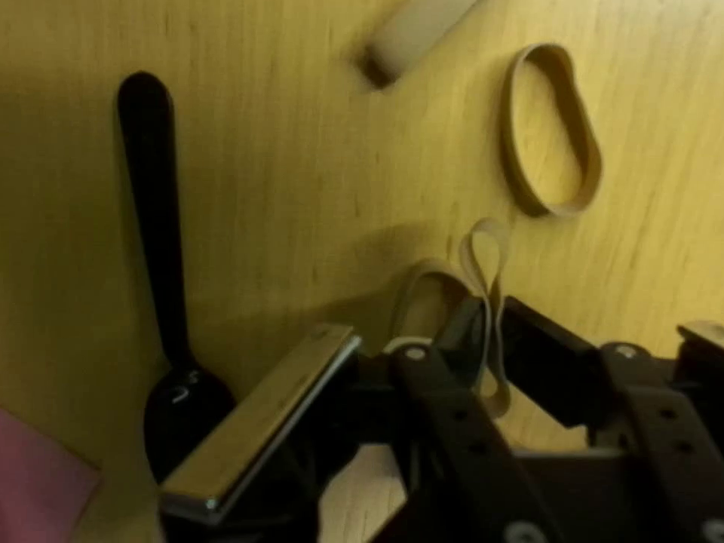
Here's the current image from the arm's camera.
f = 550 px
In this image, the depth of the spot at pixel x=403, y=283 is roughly 19.2 cm.
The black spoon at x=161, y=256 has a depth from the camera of 18.7 cm.
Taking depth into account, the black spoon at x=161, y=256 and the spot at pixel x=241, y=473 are 11.5 cm apart.
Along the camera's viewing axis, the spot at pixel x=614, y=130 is 17.1 cm out.
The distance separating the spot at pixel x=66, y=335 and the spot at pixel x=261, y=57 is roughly 12.2 cm.
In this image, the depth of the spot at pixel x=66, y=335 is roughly 20.6 cm.
